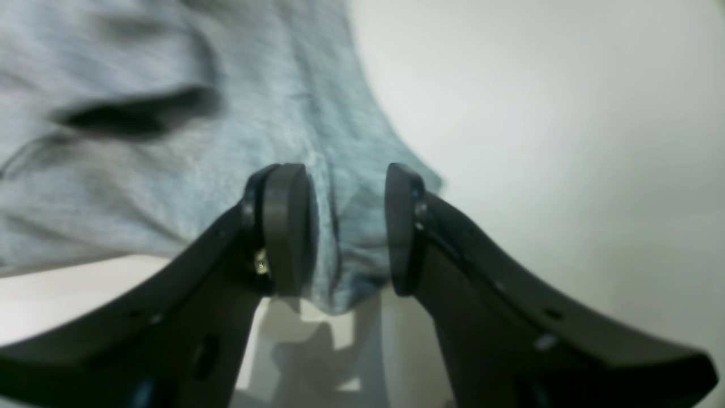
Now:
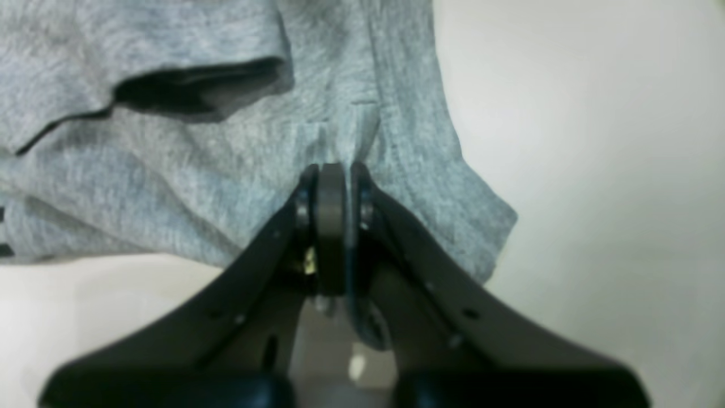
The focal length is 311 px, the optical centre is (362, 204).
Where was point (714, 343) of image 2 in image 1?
[661, 306]
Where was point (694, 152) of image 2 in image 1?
[606, 125]
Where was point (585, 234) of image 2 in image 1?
[512, 210]
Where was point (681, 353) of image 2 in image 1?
[628, 318]
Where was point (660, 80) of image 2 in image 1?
[563, 65]
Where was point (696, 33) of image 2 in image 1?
[591, 20]
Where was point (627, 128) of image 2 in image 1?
[537, 110]
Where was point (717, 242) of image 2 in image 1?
[645, 207]
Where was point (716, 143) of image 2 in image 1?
[627, 115]
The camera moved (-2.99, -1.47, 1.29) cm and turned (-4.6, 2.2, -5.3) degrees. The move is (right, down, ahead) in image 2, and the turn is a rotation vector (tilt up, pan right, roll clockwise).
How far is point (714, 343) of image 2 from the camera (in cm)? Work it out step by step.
In image 1: (661, 306)
Lens distortion: too large to triangulate
Depth ≈ 13.1 cm
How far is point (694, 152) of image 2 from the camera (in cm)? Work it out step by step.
In image 1: (606, 125)
Lens distortion: small
Corrected for the turn = (606, 125) rotated by (4.6, -2.2, 5.3) degrees = (599, 123)
Disparity in x = 599 − 694 = -95 px
Pixels from centre = 599 − 362 = 237 px
Depth = (focal length × move right − pixels from centre × move ahead) ÷ disparity = (311 × (-2.99) − 237 × 1.29) ÷ (-95) = (-929.89 − 305.73) ÷ (-95) = -1235.62 ÷ (-95) = 13.0 cm
